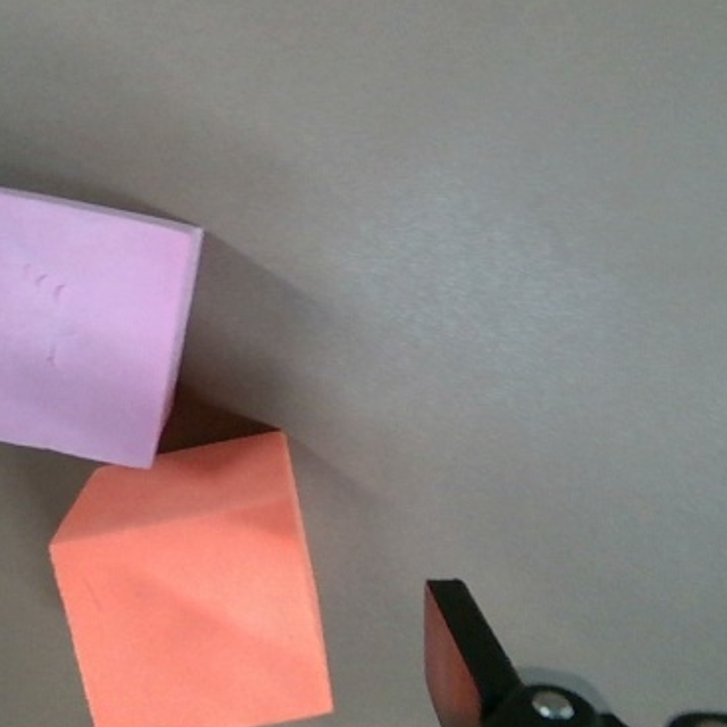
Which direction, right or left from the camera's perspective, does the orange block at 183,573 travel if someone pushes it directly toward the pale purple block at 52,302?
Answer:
Left.
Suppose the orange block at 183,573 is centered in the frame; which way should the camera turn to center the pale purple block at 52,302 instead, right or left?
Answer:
Left.
